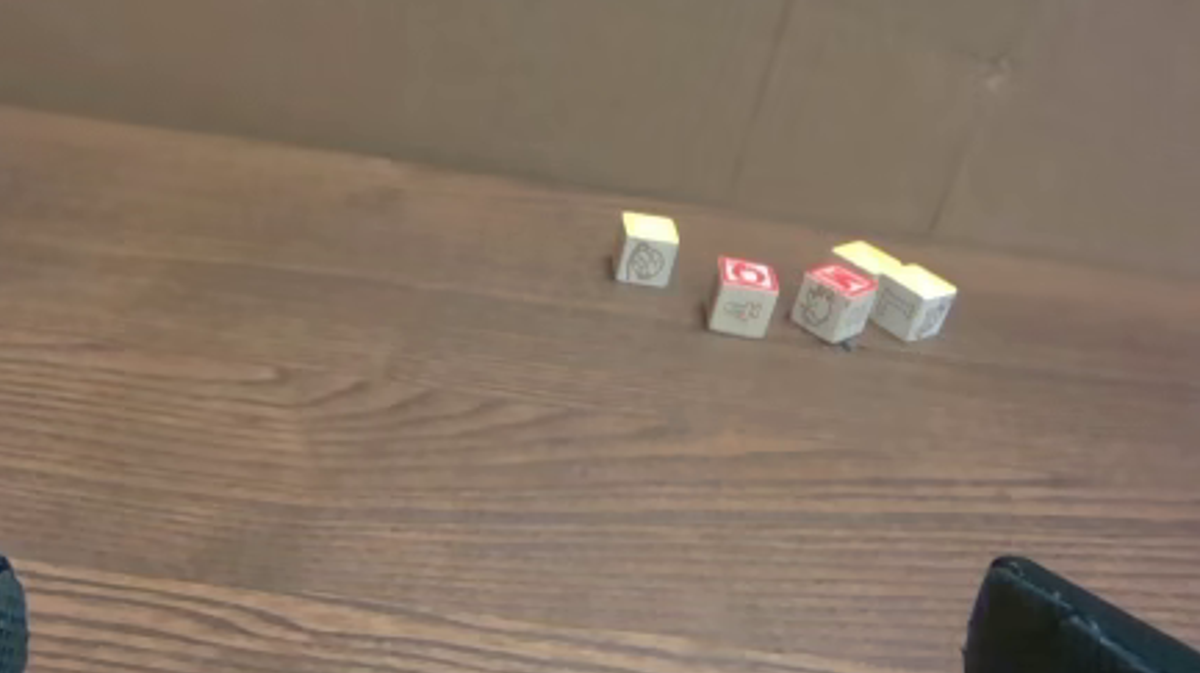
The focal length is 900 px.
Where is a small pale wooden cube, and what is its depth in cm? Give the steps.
Position in the image: (746, 289)
Edge pixels: (737, 336), (750, 265)
Span in pixels = √((750 - 737)² + (336 - 265)²) = 72 px
Physical span ≈ 3.8 cm
Depth = focal length · physical span / span in pixels = 900 · 3.8 / 72 = 47.5 cm
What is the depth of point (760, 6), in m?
0.555
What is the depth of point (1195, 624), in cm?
33.9
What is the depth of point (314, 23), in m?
0.576
